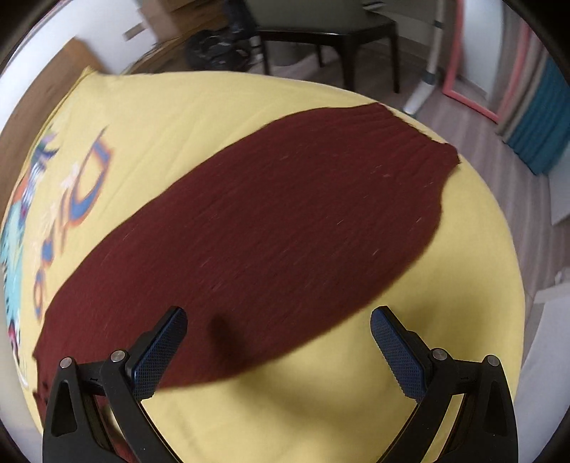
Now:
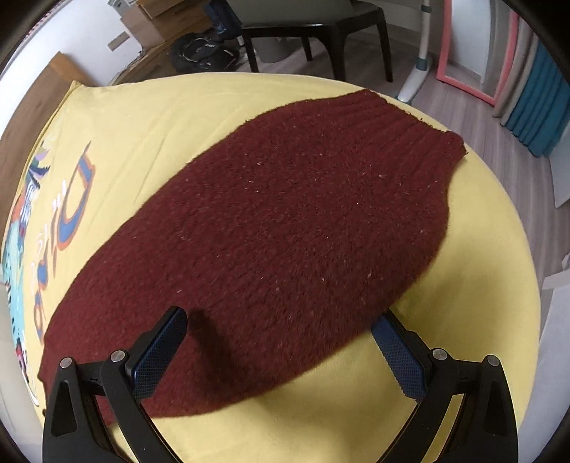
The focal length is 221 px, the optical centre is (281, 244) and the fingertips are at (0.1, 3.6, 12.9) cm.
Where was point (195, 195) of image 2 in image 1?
[221, 182]
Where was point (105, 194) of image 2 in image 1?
[125, 177]
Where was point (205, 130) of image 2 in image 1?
[230, 125]
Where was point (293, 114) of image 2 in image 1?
[313, 119]
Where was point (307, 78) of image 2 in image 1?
[323, 86]
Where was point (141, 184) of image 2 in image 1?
[165, 170]
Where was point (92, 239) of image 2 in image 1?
[108, 218]
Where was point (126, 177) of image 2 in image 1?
[148, 163]
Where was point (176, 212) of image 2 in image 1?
[202, 196]
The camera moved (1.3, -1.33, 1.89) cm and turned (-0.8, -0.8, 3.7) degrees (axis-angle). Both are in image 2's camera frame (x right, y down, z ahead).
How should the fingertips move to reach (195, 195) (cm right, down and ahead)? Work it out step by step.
In image 1: (221, 182)
Lens distortion: too large to triangulate
Estimated depth ~ 13.7 cm
Right of the camera ~ -5.8 cm
Down from the camera ~ -3.3 cm
From the fingertips = (right, down, depth) - fingertips = (-5.8, -3.3, 13.7) - (0.1, 3.6, 12.9) = (-5.9, -6.9, 0.8) cm
Between the fingers? no
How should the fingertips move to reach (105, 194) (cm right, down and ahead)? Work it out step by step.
In image 1: (125, 177)
Lens distortion: too large to triangulate
Estimated depth ~ 18.9 cm
Right of the camera ~ -20.2 cm
Down from the camera ~ -5.7 cm
From the fingertips = (right, down, depth) - fingertips = (-20.2, -5.7, 18.9) - (0.1, 3.6, 12.9) = (-20.3, -9.3, 6.0) cm
Between the fingers? no
